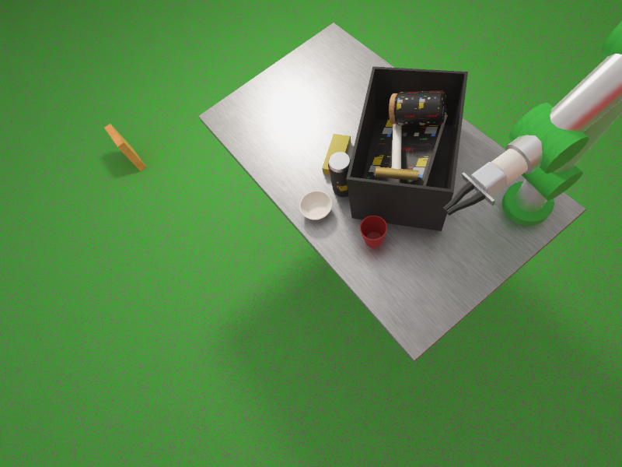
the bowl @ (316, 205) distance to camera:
1.27 meters.
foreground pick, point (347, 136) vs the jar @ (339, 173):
The jar @ (339, 173).
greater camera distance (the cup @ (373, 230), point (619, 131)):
Point (619, 131).
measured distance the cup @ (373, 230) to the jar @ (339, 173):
0.20 meters.
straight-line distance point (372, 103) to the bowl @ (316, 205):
0.35 meters.
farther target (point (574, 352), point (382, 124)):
Point (574, 352).
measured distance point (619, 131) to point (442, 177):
1.59 meters.
